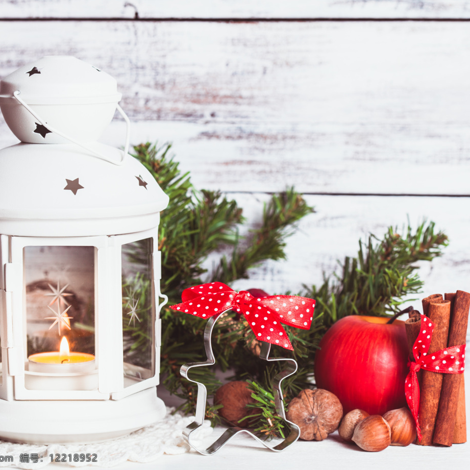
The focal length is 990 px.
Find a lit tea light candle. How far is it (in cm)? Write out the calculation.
Position in the image: (61, 369)
Edges: (26, 372), (95, 369)
Apparent size = sqrt((95 - 26)**2 + (372 - 369)**2) = 69 px
True size ~ 3.7 cm
Depth = focal length * true size / apparent size = 990 * 3.7 / 69 = 53.1 cm
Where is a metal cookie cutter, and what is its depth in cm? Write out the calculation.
Position in the image: (237, 429)
Edges: (203, 362), (285, 448)
Apparent size = sqrt((285 - 203)**2 + (448 - 362)**2) = 119 px
True size ~ 6.4 cm
Depth = focal length * true size / apparent size = 990 * 6.4 / 119 = 53.2 cm
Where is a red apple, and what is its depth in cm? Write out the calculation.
Position in the image: (364, 363)
Edges: (347, 317), (384, 414)
Apparent size = sqrt((384 - 347)**2 + (414 - 317)**2) = 104 px
True size ~ 5.8 cm
Depth = focal length * true size / apparent size = 990 * 5.8 / 104 = 55.2 cm
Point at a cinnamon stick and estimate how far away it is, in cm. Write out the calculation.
Position in the image: (452, 378)
Edges: (442, 444), (463, 291)
Apparent size = sqrt((463 - 442)**2 + (444 - 291)**2) = 154 px
True size ~ 8.4 cm
Depth = focal length * true size / apparent size = 990 * 8.4 / 154 = 54.0 cm
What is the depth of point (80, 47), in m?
0.67
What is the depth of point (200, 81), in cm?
67.2
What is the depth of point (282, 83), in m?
0.67
